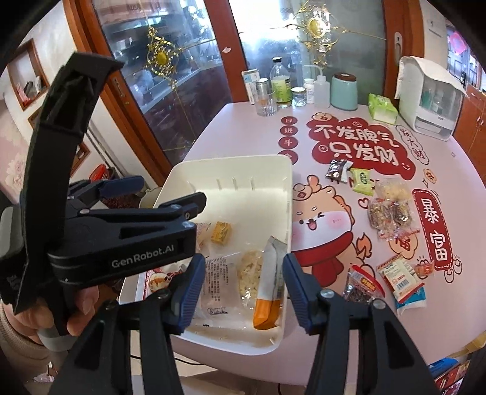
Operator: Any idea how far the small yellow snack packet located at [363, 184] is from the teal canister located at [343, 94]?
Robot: 0.413m or so.
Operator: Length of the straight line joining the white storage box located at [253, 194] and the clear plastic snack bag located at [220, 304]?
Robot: Approximately 0.237m.
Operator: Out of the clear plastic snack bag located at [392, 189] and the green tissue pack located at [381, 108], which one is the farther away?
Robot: Looks like the green tissue pack.
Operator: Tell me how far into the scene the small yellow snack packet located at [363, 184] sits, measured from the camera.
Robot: About 0.330m from the camera.
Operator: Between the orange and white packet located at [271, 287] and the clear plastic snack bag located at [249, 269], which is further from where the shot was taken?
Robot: Probably the clear plastic snack bag.
